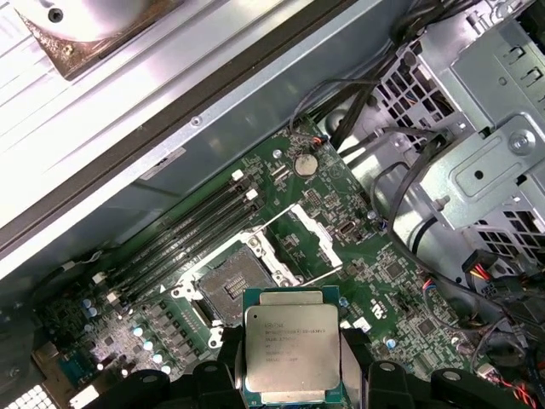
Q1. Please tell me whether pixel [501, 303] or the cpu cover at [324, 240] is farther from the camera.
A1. the cpu cover at [324, 240]

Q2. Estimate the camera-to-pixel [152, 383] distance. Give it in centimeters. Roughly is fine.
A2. 10 cm

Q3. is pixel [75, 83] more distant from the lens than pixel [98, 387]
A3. yep

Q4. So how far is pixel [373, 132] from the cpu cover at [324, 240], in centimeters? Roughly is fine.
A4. 11 cm

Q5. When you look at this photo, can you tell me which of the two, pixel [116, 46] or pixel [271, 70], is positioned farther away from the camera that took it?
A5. pixel [116, 46]

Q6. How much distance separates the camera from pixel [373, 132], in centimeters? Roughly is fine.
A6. 32 cm

